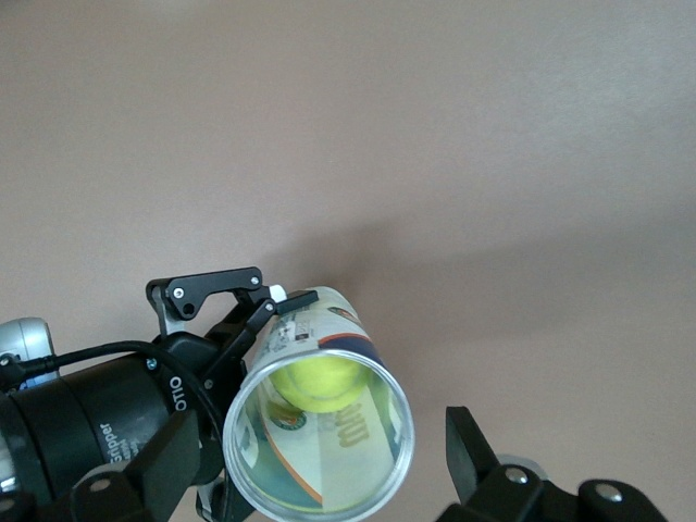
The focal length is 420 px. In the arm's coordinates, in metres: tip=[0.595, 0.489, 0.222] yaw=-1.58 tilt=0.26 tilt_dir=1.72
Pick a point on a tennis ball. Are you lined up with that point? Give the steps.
Tennis ball: at (318, 381)
Going straight down, the gripper lands at: (355, 362)
Offset right in the image ≈ -0.021 m
Offset up in the image ≈ -0.012 m
Image right, in the arm's axes = (cos(yaw), sin(yaw)) = (cos(-1.58), sin(-1.58)) = (-0.009, -1.000)
Image up, in the arm's axes = (-sin(yaw), cos(yaw)) = (1.000, -0.009)
Move = offset right · image right + offset up · image up = -0.021 · (-0.009, -1.000) + (-0.012) · (1.000, -0.009) = (-0.012, 0.021) m
Goal = tip + move = (0.595, 0.489) + (-0.012, 0.021) = (0.583, 0.510) m
Length of the move = √((-0.012)² + 0.021²) = 0.024 m
Lined up (within 0.02 m)? 0.024 ≥ 0.02, so no
